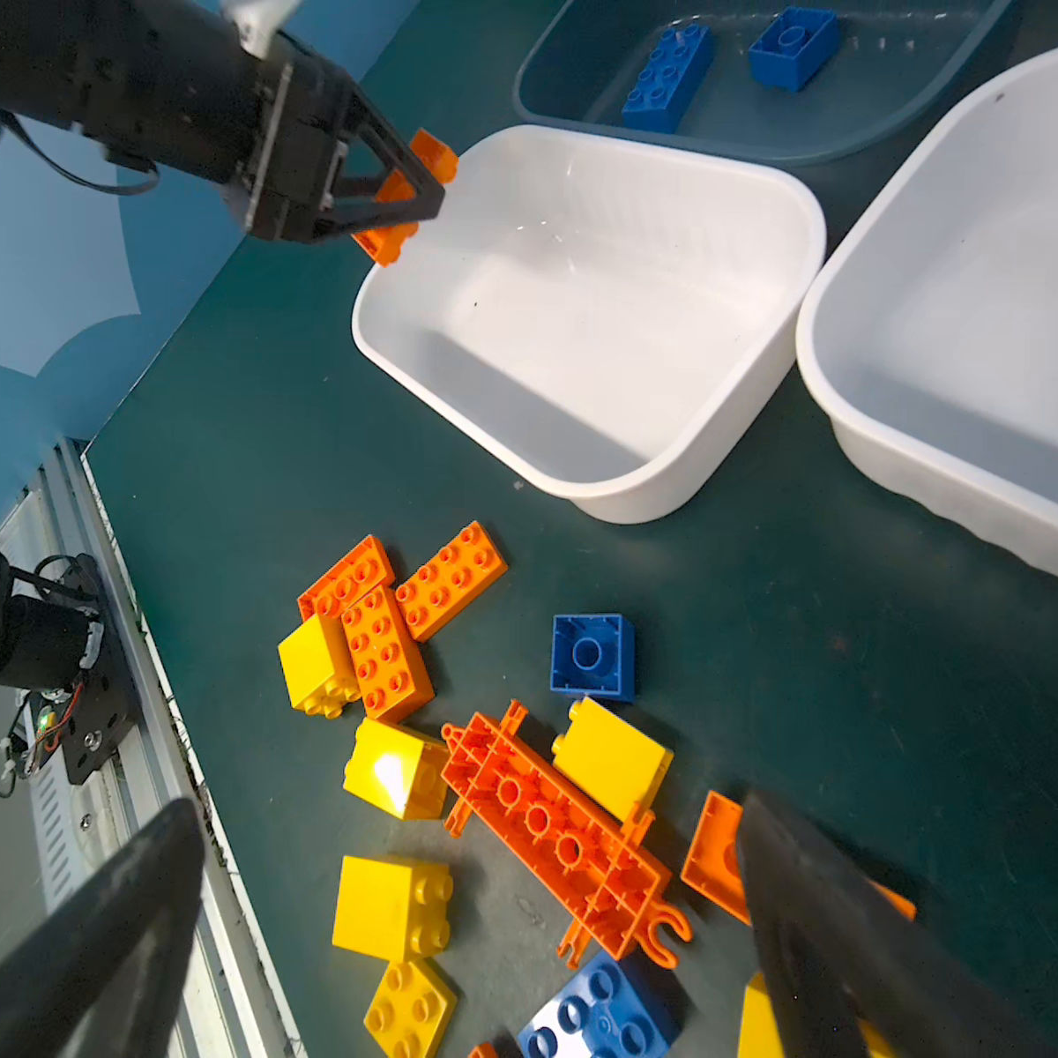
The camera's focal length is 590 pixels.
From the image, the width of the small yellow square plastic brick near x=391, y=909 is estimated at 0.05 meters.
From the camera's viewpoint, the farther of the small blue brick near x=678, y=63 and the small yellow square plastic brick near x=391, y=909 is the small blue brick.
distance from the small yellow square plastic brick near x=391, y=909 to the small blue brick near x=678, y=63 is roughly 0.47 meters
